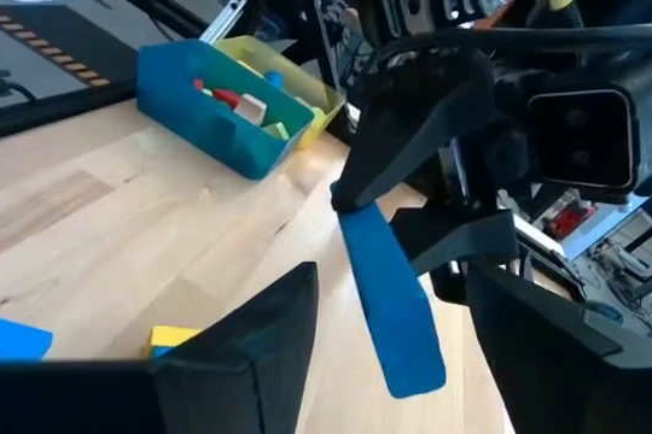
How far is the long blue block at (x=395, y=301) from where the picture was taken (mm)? 90
